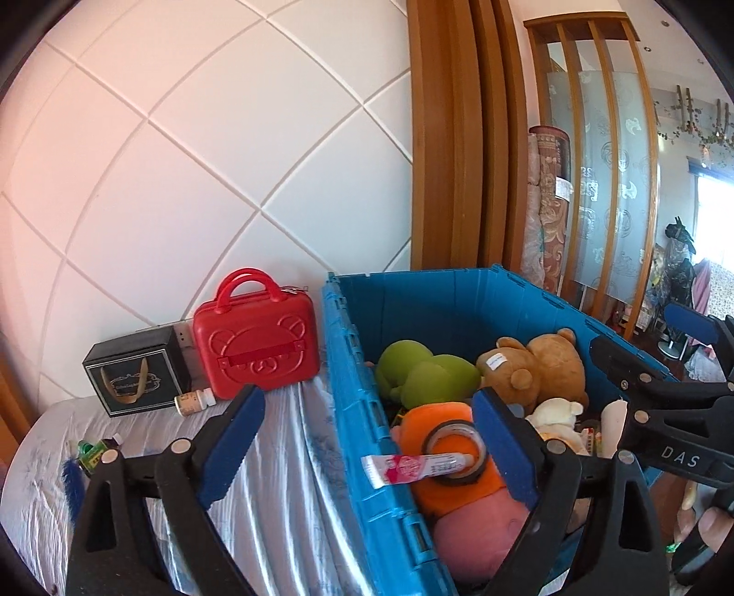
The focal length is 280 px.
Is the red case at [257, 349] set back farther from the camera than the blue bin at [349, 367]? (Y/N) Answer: Y
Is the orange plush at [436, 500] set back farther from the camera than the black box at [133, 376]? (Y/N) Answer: N
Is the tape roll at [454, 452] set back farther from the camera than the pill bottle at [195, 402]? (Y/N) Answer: N
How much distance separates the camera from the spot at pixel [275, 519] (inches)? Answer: approx. 13.8 inches
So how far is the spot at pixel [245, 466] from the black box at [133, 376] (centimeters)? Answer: approx. 35.7 centimeters
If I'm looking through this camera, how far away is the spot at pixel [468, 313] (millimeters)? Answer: approx. 642 millimeters
